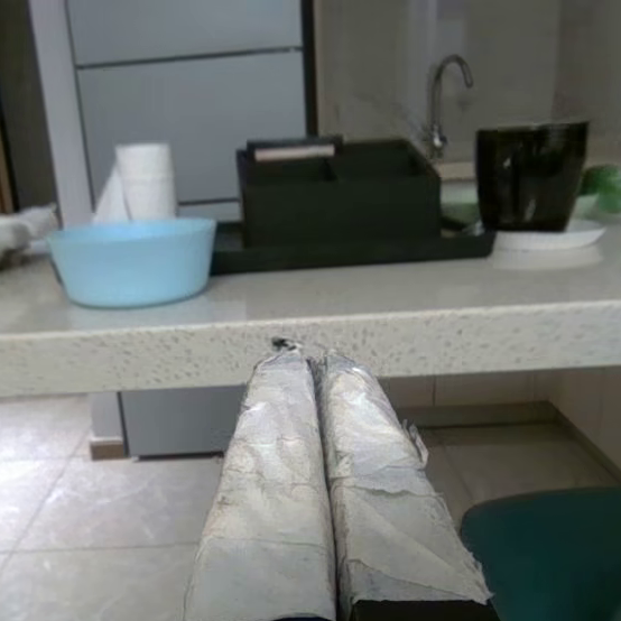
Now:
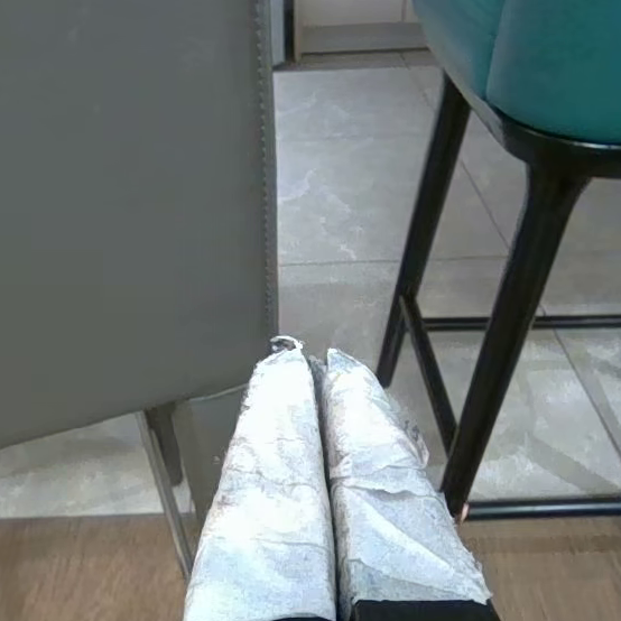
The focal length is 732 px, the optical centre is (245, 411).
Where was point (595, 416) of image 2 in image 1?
out of view
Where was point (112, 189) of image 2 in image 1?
out of view
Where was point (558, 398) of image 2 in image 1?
out of view
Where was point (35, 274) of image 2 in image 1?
out of view
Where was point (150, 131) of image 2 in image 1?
out of view
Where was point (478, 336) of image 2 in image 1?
out of view
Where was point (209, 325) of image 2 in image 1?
out of view
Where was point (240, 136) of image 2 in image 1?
out of view
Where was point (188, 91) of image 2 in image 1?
out of view
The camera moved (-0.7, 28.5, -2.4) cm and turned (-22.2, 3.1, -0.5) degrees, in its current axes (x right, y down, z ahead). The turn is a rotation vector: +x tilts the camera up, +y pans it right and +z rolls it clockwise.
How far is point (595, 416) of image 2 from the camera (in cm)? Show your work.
Match in image 1: out of view, so can't triangulate
Depth ≈ 108.0 cm
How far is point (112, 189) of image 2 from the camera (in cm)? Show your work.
Match in image 1: out of view, so can't triangulate
Depth ≈ 26.5 cm
